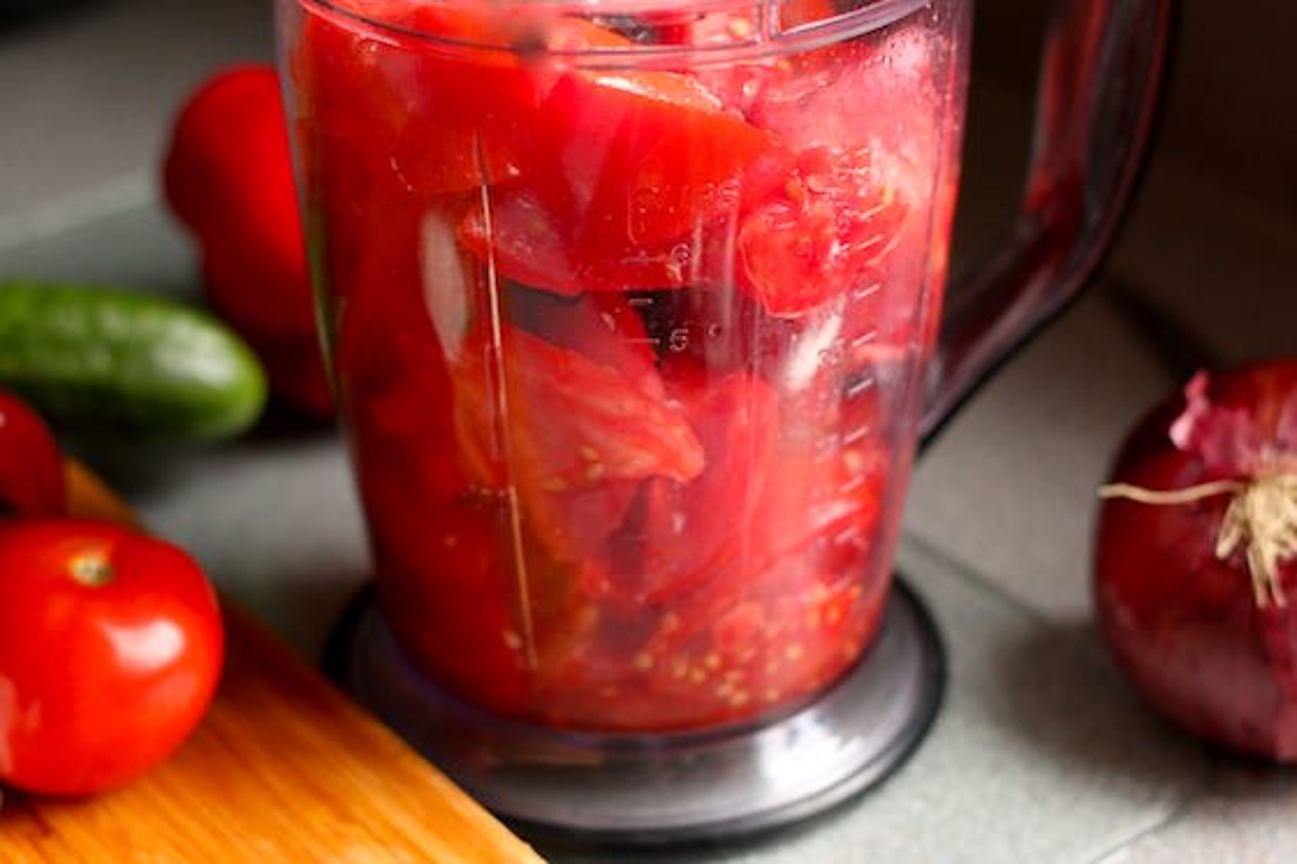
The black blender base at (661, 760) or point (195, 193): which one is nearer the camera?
the black blender base at (661, 760)

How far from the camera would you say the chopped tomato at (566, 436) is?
620mm

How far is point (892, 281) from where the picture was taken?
628mm

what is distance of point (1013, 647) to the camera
718mm

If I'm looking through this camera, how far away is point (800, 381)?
622mm

